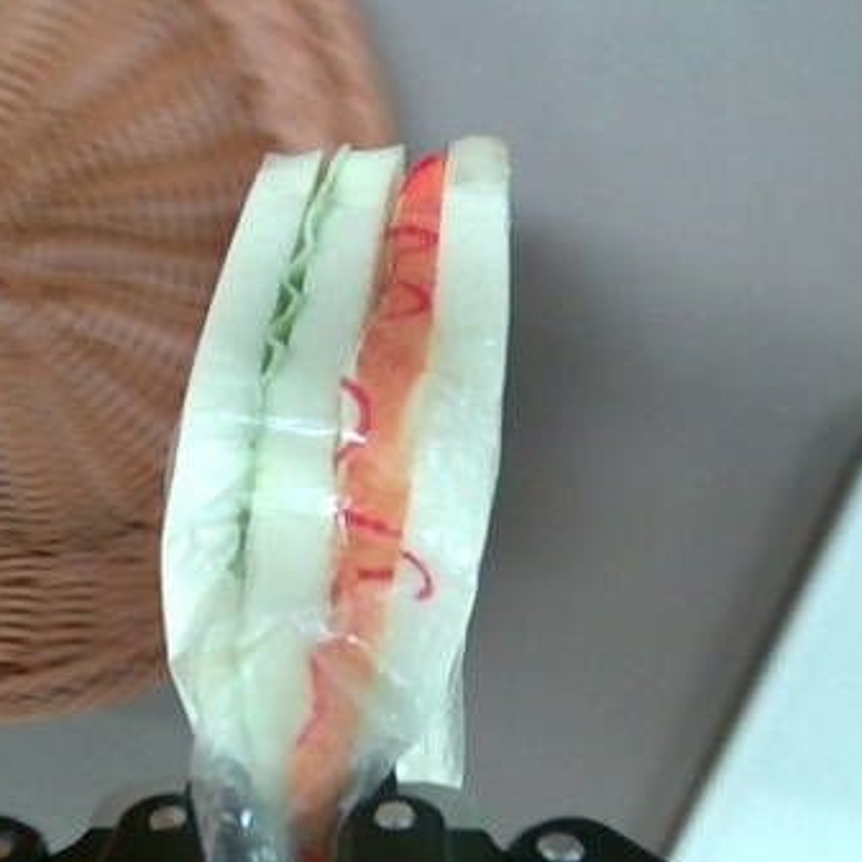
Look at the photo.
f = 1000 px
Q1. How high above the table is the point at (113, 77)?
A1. around 0.016 metres

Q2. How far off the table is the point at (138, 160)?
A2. around 0.016 metres

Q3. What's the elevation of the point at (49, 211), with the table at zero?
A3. around 0.015 metres

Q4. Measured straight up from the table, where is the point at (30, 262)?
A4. around 0.015 metres

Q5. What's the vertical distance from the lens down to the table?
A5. around 0.310 metres

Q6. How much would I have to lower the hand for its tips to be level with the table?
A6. around 0.172 metres

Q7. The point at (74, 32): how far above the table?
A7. around 0.015 metres

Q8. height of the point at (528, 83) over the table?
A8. around 0.000 metres

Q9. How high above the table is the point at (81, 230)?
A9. around 0.016 metres

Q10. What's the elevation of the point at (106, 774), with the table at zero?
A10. around 0.000 metres

